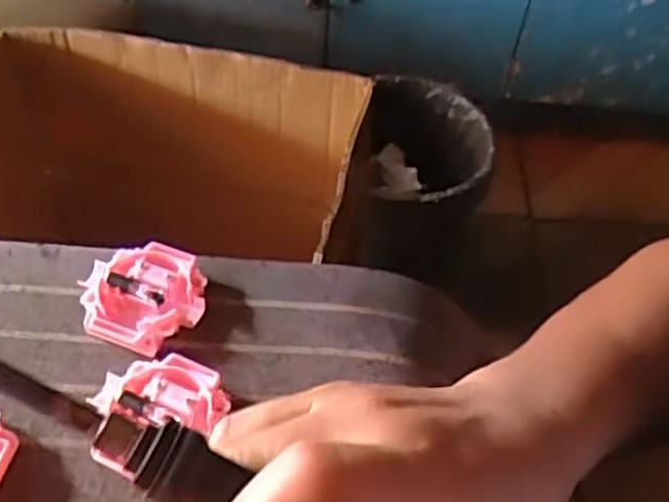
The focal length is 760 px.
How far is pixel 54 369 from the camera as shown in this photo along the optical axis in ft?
1.080

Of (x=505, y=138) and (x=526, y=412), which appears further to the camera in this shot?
(x=505, y=138)

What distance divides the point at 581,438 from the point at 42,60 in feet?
2.264

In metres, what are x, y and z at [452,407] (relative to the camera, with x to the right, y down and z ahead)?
(0.042, 0.055, 0.267)

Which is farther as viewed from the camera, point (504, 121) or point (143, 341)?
point (504, 121)

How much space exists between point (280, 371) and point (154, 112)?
21.94 inches

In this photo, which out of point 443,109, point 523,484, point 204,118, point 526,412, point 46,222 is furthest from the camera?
point 443,109

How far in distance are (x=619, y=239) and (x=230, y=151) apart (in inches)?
32.71

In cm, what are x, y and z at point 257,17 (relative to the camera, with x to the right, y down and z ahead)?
(-12.7, -38.8, 126.3)

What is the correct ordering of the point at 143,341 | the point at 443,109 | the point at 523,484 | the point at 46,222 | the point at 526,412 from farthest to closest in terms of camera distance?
the point at 443,109 → the point at 46,222 → the point at 143,341 → the point at 526,412 → the point at 523,484

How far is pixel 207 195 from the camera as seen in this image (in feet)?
2.963

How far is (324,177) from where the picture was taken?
2.827 ft

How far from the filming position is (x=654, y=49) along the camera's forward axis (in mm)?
1340

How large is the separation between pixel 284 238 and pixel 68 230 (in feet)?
0.891

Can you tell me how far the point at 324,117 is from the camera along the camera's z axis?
794 mm

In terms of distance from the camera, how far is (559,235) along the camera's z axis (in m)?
1.334

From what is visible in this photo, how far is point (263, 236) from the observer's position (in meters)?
0.935

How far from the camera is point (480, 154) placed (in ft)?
3.624

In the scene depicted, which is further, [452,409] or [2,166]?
[2,166]

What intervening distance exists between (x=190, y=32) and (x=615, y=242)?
2.745 ft

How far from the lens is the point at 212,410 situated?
0.304 meters

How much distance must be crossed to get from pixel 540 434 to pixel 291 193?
63.8 centimetres

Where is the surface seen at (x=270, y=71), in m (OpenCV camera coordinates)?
(-0.064, -0.179, 0.757)
